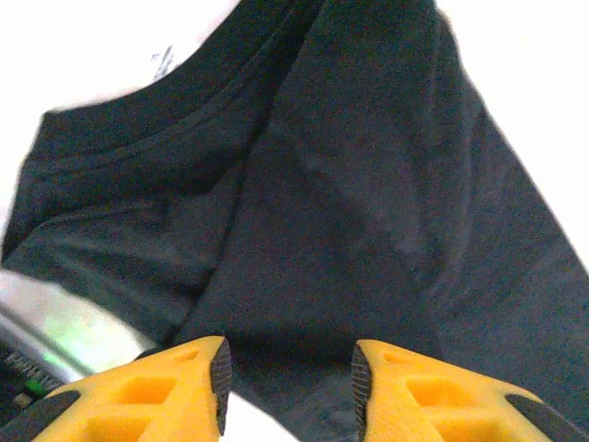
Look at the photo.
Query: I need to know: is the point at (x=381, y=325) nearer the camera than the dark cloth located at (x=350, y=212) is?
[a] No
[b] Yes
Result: [a]
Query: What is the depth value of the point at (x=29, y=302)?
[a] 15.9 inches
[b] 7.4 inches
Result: [b]
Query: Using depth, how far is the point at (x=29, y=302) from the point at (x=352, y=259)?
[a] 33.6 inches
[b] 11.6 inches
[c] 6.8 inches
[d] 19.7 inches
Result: [c]
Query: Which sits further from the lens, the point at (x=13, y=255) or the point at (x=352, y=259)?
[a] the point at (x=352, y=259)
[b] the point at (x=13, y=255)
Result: [a]
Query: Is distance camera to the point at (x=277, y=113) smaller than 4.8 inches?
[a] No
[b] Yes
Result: [a]
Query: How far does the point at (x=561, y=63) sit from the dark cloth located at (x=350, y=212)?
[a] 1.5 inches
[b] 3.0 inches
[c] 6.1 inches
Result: [c]
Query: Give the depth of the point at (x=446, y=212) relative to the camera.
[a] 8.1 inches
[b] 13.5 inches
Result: [a]
